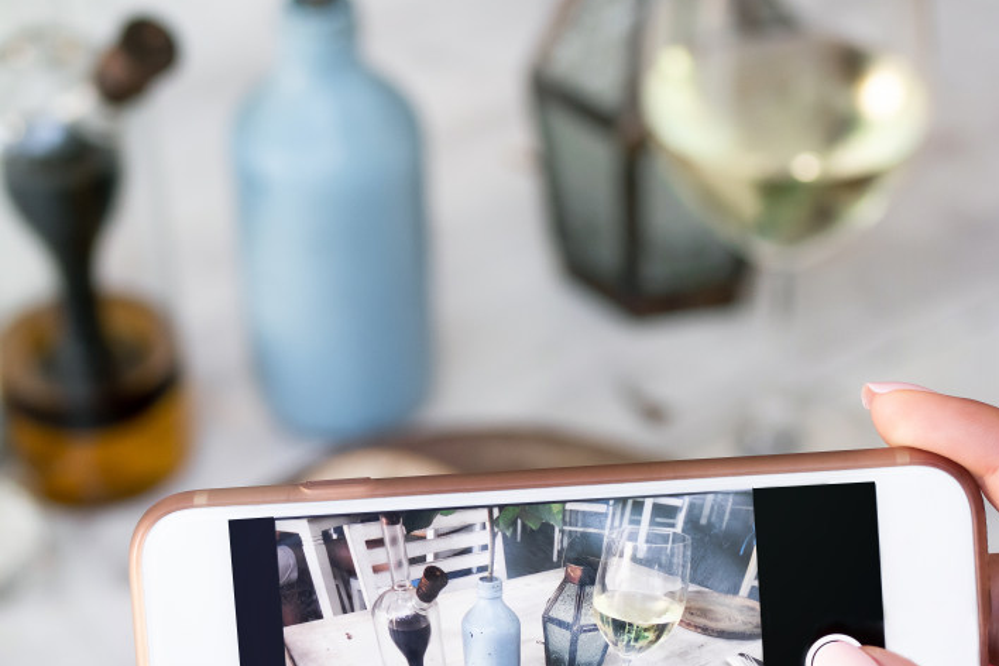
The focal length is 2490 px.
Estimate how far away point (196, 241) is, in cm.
71.7
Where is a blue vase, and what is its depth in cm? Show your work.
Position in the image: (333, 232)
Endpoints: (306, 0), (347, 438)
Size in the image = √((347 - 306)² + (438 - 0)²) = 440 px
Actual size ≈ 11.1 cm
Distance from the camera = focal length × actual size / size in the image = 2490 × 11.1 / 440 = 62.8 cm
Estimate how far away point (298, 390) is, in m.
0.653
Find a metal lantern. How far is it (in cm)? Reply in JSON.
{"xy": [611, 133], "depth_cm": 66.5}
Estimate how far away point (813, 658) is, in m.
0.468
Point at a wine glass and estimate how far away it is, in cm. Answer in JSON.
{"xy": [788, 79], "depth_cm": 65.4}
